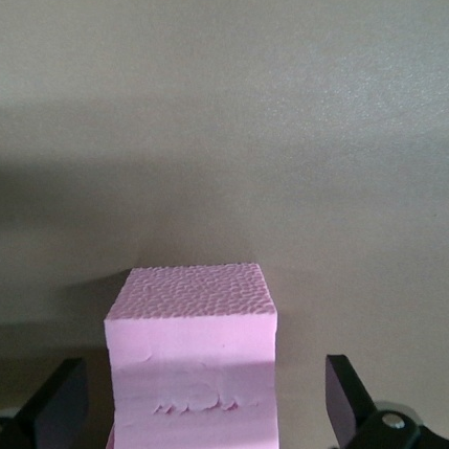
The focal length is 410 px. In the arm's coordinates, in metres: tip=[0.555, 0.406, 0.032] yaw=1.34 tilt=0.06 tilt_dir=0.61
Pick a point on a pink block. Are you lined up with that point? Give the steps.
Pink block: at (194, 361)
Spot straight below the gripper: (206, 363)
Gap right in the picture ≈ -0.003 m
Gap up in the picture ≈ 0.015 m
Picture right, in the arm's axes = (cos(yaw), sin(yaw)) = (cos(1.34), sin(1.34)) = (0.229, 0.973)
Picture up, in the arm's axes = (-sin(yaw), cos(yaw)) = (-0.973, 0.229)
Move = gap right × picture right + gap up × picture up = -0.003 × (0.229, 0.973) + 0.015 × (-0.973, 0.229) = (-0.015, 0.001) m
Goal = tip + move = (0.555, 0.406) + (-0.015, 0.001) = (0.540, 0.407) m
Distance to move = √((-0.015)² + 0.001²) = 0.015 m
Lined up (within 0.02 m)? 0.015 < 0.02, so yes
